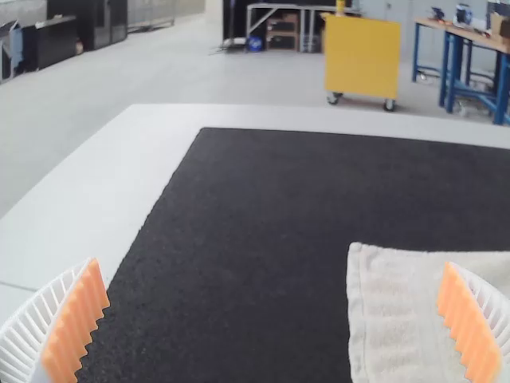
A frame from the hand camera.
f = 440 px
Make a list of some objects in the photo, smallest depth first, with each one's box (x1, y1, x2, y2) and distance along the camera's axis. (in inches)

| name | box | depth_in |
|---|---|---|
| white towel | [347, 243, 510, 383] | 14.8 |
| black mat | [78, 128, 510, 383] | 18.1 |
| yellow tool cart | [324, 14, 400, 112] | 155.7 |
| blue workbench | [439, 26, 510, 124] | 162.3 |
| black cabinet | [22, 16, 77, 71] | 235.2 |
| cardboard box | [283, 14, 298, 24] | 271.8 |
| blue round object | [248, 37, 262, 52] | 275.9 |
| cardboard box | [267, 18, 299, 33] | 276.8 |
| cardboard box | [266, 32, 299, 51] | 280.5 |
| black cabinet | [47, 0, 128, 50] | 285.6 |

